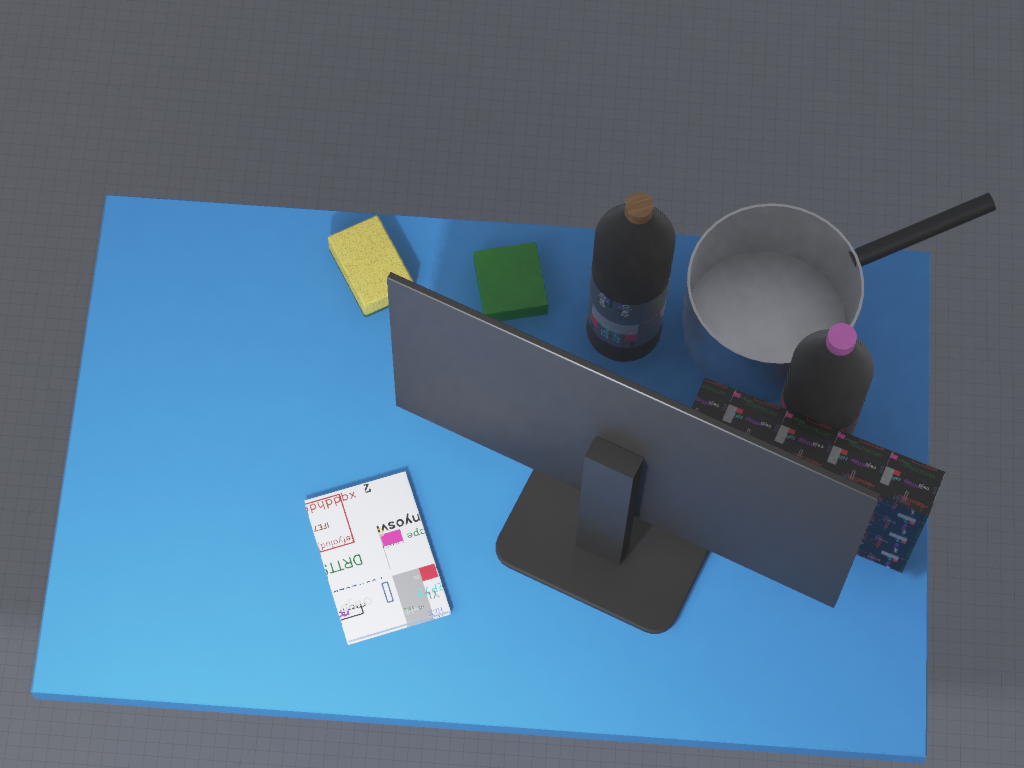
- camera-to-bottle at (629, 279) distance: 2.77m.
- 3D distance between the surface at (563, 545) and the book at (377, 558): 0.21m.
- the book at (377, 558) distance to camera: 2.86m.
